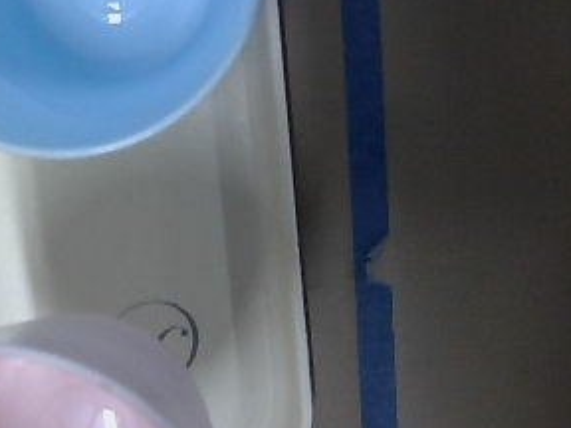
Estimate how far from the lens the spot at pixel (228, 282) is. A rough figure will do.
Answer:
10 inches
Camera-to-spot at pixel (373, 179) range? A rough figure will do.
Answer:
10 inches
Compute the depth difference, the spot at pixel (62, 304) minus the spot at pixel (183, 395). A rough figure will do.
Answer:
3 inches
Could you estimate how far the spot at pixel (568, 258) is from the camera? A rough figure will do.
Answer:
10 inches
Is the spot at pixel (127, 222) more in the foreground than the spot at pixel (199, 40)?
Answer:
No
